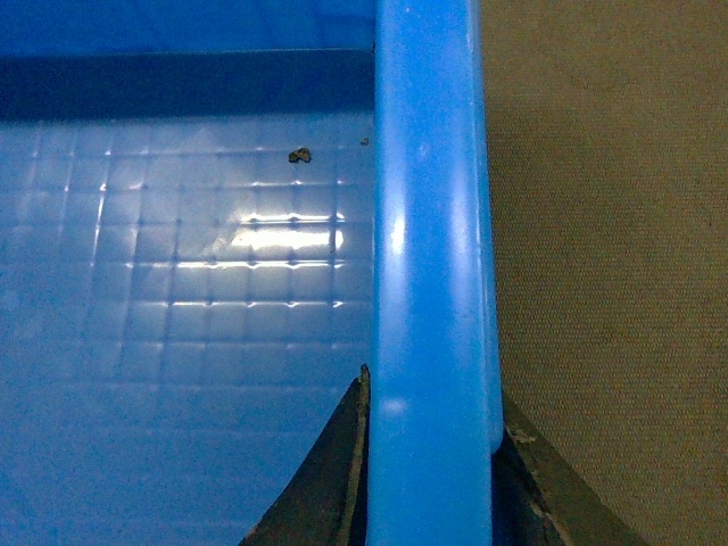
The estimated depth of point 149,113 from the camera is 25.7 cm.
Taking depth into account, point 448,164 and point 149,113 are 24.4 cm apart.
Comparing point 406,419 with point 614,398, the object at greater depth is point 614,398.
